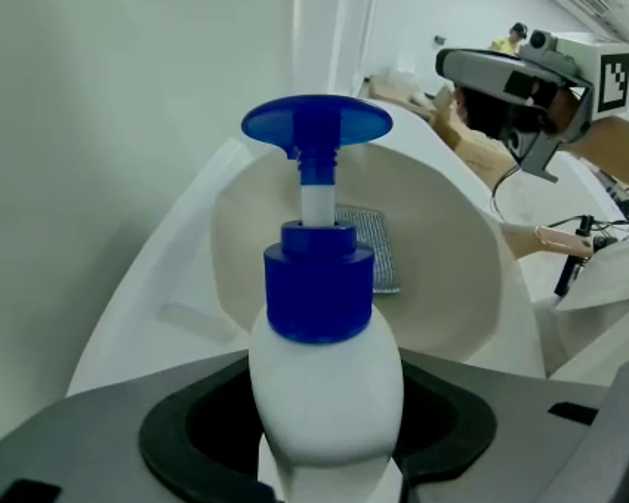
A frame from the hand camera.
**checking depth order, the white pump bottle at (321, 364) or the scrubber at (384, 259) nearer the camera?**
The white pump bottle.

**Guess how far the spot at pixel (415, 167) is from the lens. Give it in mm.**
About 297 millimetres.

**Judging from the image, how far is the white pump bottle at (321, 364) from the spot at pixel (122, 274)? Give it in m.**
Straight line: 0.381 metres.

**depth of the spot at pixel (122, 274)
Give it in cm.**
Depth: 29.2 centimetres.

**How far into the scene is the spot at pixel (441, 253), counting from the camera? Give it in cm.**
The depth is 26.9 centimetres.

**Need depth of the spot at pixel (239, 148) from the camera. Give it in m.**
About 0.337 metres from the camera.

